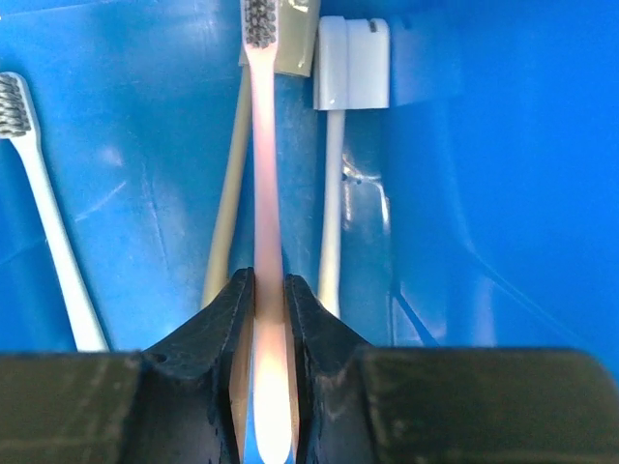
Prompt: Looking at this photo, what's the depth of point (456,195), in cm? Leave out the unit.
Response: 10.2

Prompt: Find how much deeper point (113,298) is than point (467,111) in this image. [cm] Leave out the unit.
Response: 6.4

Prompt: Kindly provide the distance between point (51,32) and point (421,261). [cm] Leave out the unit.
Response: 13.9

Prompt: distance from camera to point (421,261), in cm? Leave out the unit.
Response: 13.4

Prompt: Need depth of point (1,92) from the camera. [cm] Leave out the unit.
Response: 12.0

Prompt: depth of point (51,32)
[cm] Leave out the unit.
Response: 12.7

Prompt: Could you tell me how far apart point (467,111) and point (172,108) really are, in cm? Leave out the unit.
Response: 9.4

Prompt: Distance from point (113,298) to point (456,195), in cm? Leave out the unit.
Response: 12.8

